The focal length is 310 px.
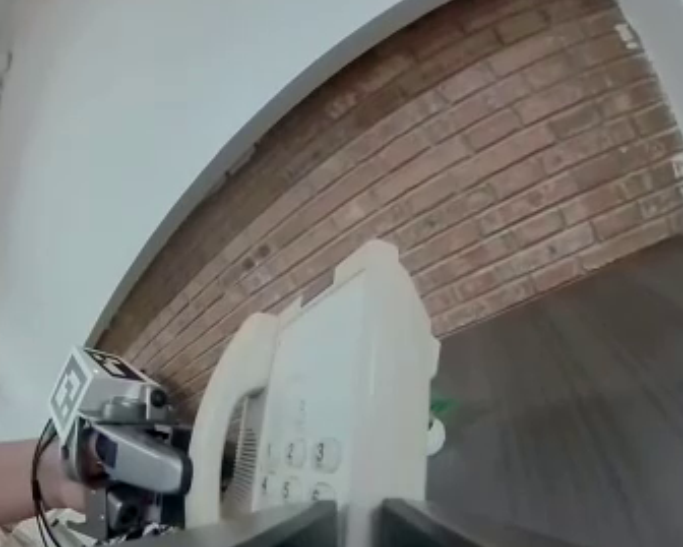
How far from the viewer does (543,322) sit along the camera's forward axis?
533 millimetres

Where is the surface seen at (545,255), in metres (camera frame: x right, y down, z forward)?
(0.458, -0.061, 0.629)

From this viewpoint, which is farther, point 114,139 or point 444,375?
point 114,139

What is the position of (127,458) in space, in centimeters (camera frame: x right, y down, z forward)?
(-14.0, 10.8, 14.9)

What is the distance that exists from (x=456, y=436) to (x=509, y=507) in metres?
0.153

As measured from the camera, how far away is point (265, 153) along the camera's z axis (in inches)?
32.01

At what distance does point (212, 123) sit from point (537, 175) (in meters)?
0.722

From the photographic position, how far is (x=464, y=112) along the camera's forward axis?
0.632m

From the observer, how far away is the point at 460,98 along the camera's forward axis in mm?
628

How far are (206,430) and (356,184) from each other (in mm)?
680

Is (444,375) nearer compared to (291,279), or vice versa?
(444,375)

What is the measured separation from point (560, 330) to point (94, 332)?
64.69 inches

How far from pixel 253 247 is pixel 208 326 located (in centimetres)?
36.7

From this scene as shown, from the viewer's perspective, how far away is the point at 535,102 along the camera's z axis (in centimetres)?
57.3

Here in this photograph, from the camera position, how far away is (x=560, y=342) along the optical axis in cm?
44.4

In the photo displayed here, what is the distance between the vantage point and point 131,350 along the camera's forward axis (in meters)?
1.273

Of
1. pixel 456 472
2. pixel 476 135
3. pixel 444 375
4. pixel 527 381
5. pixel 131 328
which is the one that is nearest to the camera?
pixel 456 472

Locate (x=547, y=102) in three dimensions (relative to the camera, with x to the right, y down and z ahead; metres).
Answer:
(0.418, -0.384, 0.563)

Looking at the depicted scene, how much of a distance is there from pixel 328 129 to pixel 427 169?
0.836ft

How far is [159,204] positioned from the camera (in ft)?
2.619

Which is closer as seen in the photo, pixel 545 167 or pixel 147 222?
pixel 545 167

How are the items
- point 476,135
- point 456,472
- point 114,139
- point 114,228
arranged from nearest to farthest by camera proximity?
point 456,472 → point 476,135 → point 114,139 → point 114,228

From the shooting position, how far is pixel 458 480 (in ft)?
0.996
